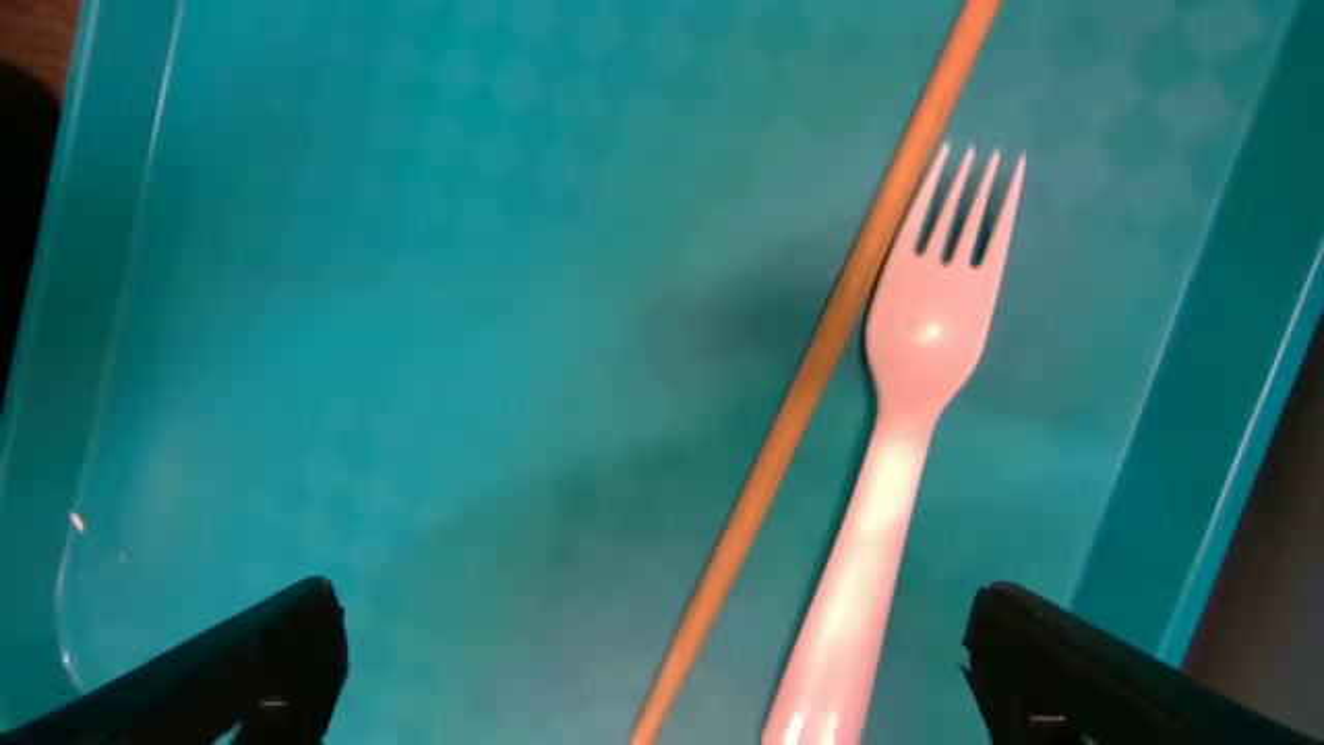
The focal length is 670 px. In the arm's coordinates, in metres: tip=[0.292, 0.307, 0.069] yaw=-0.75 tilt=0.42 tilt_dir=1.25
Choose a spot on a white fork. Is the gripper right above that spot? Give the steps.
White fork: at (909, 414)
Spot straight below the gripper: (710, 496)
Offset right in the image ≈ 0.045 m
Offset up in the image ≈ 0.022 m
Image right, in the arm's axes = (cos(yaw), sin(yaw)) = (cos(-0.75), sin(-0.75)) = (0.732, -0.682)
Image up, in the arm's axes = (-sin(yaw), cos(yaw)) = (0.682, 0.732)
Move = offset right * image right + offset up * image up = 0.045 * (0.732, -0.682) + 0.022 * (0.682, 0.732) = (0.048, -0.015) m
Goal = tip + move = (0.292, 0.307) + (0.048, -0.015) = (0.340, 0.292) m
Length of the move = sqrt(0.048^2 + (-0.015)^2) = 0.050 m
Lined up (within 0.02 m)? 0.050 >= 0.02, so no
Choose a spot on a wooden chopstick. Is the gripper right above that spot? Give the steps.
Wooden chopstick: at (830, 354)
Spot straight below the gripper: (710, 496)
Offset right in the image ≈ 0.029 m
Offset up in the image ≈ 0.035 m
Image right, in the arm's axes = (cos(yaw), sin(yaw)) = (cos(-0.75), sin(-0.75)) = (0.732, -0.682)
Image up, in the arm's axes = (-sin(yaw), cos(yaw)) = (0.682, 0.732)
Move = offset right * image right + offset up * image up = 0.029 * (0.732, -0.682) + 0.035 * (0.682, 0.732) = (0.045, 0.006) m
Goal = tip + move = (0.292, 0.307) + (0.045, 0.006) = (0.337, 0.313) m
Length of the move = sqrt(0.045^2 + 0.006^2) = 0.045 m
Lined up (within 0.02 m)? 0.045 >= 0.02, so no
